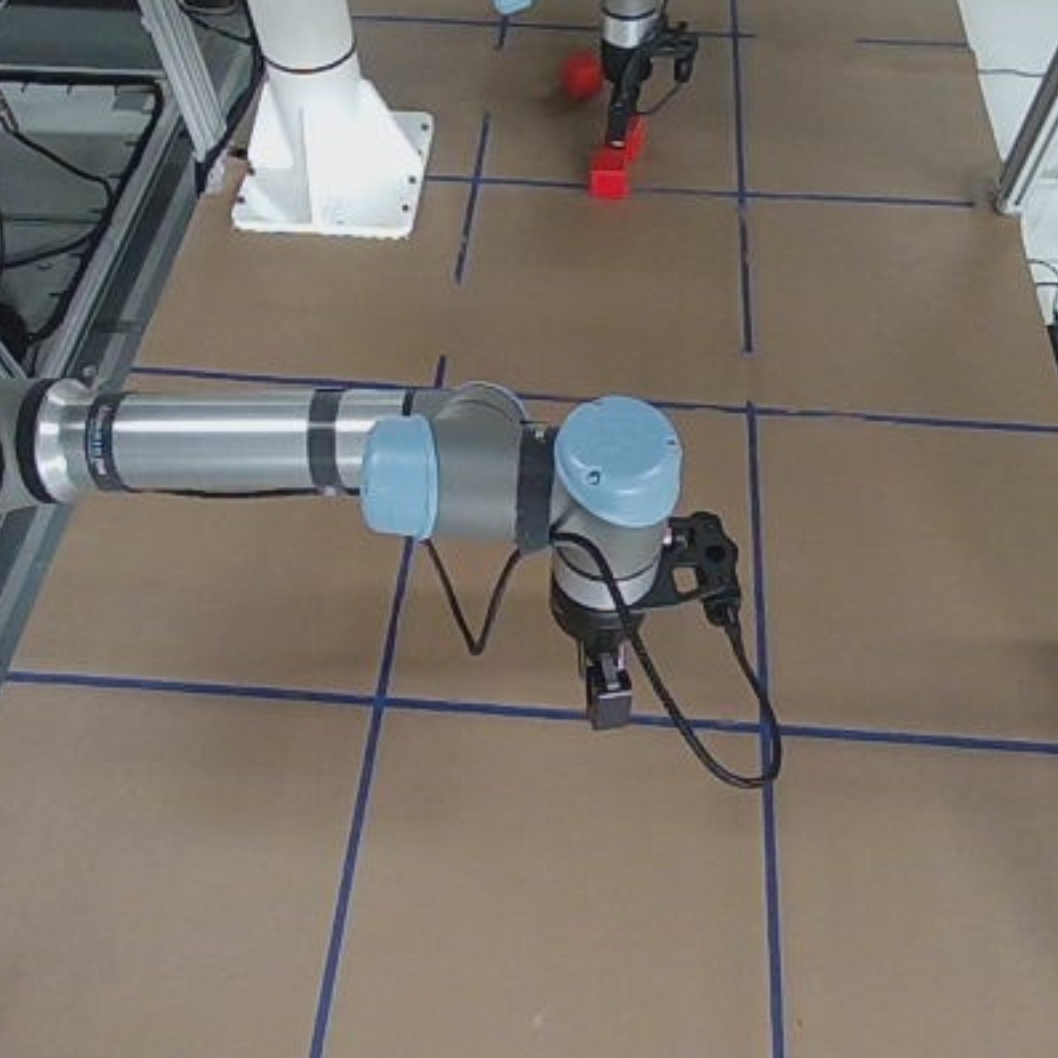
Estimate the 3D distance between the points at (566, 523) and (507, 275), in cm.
82.5
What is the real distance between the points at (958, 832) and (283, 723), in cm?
67.6
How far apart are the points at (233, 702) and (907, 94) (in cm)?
136.1
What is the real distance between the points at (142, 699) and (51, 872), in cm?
17.4
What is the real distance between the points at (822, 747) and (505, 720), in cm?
32.3
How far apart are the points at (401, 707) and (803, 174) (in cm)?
98.3
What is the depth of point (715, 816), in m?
0.959
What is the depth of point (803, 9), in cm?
174.4
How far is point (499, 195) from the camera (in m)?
1.463
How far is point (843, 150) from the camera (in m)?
1.525
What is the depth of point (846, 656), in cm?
105.2
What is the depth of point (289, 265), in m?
1.385
